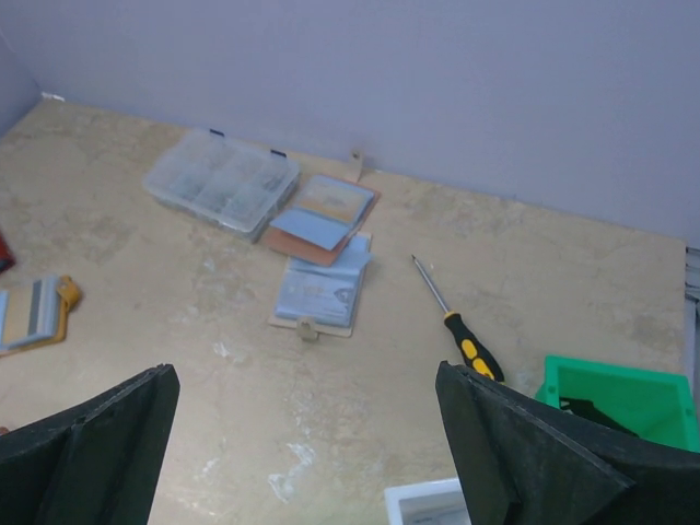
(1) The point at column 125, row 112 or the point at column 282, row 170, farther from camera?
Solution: point at column 125, row 112
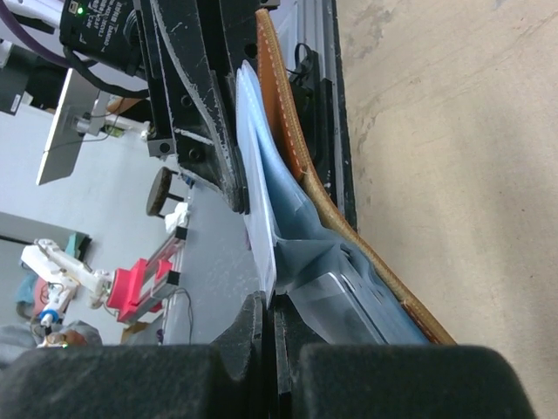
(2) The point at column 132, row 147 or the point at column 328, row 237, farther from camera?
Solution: point at column 132, row 147
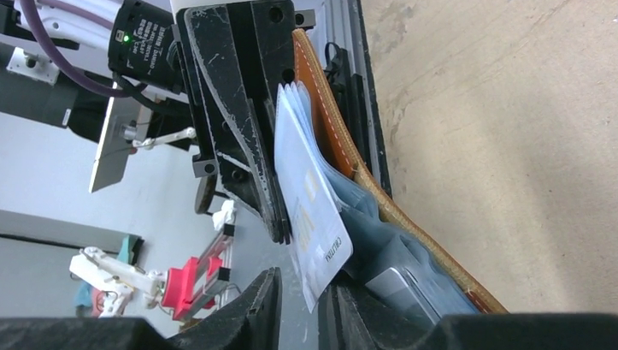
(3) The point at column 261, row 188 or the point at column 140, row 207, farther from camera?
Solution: point at column 140, row 207
